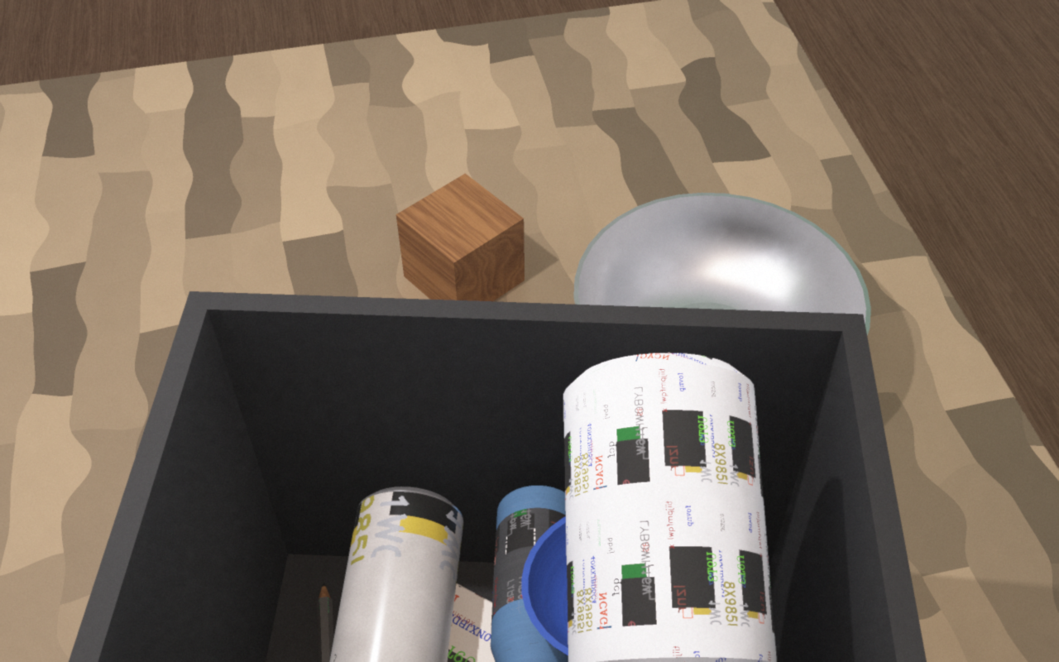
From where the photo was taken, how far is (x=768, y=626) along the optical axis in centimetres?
42.4

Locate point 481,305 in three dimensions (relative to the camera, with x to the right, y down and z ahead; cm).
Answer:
(-2.1, -1.1, 51.0)

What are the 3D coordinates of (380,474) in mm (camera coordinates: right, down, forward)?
(-79, 76, 605)

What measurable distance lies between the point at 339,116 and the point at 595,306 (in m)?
0.496

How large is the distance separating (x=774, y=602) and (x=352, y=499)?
239 mm

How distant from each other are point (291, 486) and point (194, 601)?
11.8 cm

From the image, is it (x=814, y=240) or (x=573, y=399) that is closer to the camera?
(x=573, y=399)

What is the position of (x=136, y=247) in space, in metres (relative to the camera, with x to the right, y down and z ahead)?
(-0.288, -0.062, 0.844)

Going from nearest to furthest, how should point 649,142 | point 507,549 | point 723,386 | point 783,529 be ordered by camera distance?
point 723,386 < point 507,549 < point 783,529 < point 649,142

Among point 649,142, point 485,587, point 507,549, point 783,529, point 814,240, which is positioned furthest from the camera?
point 649,142

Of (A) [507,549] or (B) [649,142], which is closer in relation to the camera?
(A) [507,549]

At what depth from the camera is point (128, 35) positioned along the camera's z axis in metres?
2.506

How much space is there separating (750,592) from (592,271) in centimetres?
37.6

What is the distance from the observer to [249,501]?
58.9 centimetres

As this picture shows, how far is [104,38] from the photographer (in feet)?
8.198

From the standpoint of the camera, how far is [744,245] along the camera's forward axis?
31.69 inches

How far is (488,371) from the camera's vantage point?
0.534 metres

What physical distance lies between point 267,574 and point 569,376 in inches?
8.64

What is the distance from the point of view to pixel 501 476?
1.970ft

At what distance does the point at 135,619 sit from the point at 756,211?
50.9cm

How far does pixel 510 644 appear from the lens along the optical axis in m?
0.517

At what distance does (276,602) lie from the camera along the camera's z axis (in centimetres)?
65.2

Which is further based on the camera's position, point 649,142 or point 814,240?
point 649,142
